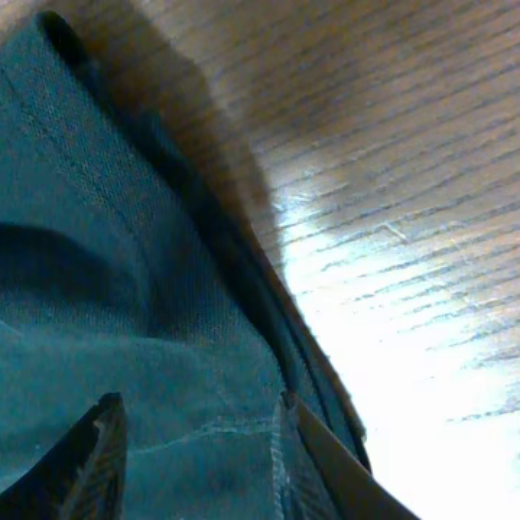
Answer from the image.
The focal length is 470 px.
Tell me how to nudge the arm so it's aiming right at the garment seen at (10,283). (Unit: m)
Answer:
left: 0.057, up: 0.006
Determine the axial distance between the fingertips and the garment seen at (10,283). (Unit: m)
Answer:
0.051
